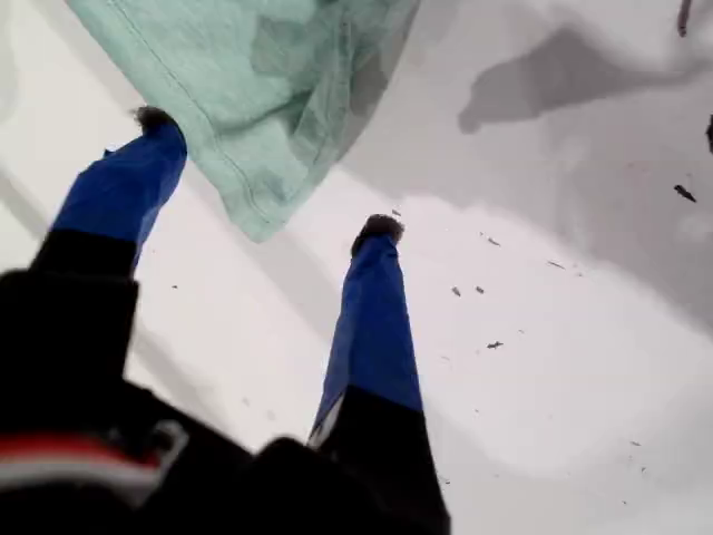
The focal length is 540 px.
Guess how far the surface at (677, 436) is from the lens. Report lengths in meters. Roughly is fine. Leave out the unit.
0.17
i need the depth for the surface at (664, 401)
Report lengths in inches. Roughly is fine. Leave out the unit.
7
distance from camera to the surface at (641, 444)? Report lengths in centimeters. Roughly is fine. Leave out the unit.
18
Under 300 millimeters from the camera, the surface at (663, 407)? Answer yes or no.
Yes.
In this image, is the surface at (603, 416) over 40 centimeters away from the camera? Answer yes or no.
No.
